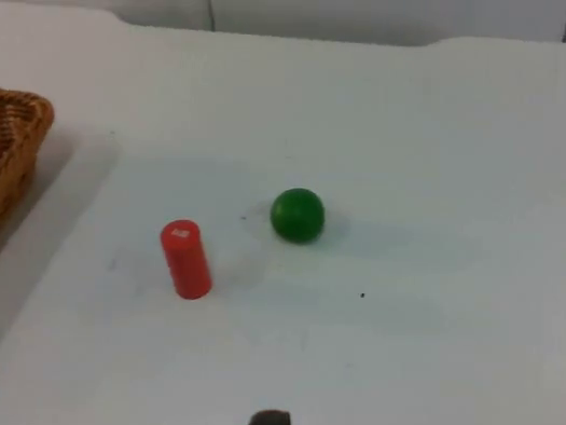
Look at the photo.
Q1. Suppose a half-photo thumbnail must exclude the red cylinder at 181,242. Which half, left or right, should it show? Return JSON.
A1. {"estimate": "right"}

Q2. From the camera's view, which of left or right makes the statement 'the red cylinder at 181,242 lies to the ___ of the green ball at 299,207' untrue? Return JSON.
A2. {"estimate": "right"}

